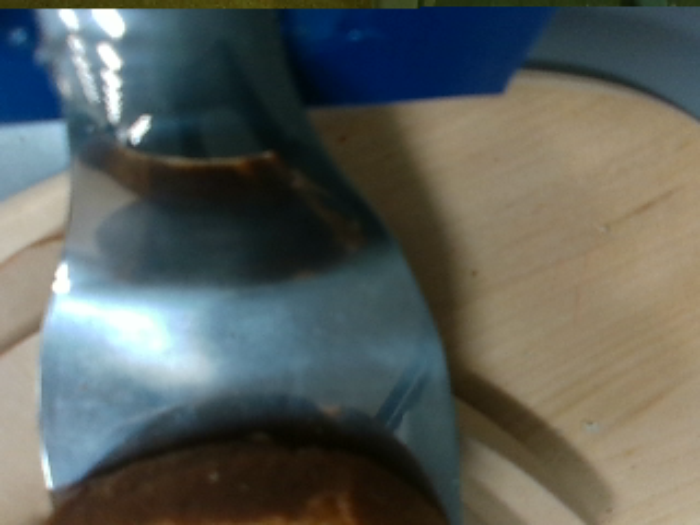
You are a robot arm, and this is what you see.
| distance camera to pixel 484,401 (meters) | 0.102 |
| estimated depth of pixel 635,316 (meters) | 0.101 |
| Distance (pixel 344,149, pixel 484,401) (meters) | 0.044 |
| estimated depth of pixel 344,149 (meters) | 0.089 |
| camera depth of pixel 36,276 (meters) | 0.088 |
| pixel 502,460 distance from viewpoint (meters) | 0.088 |
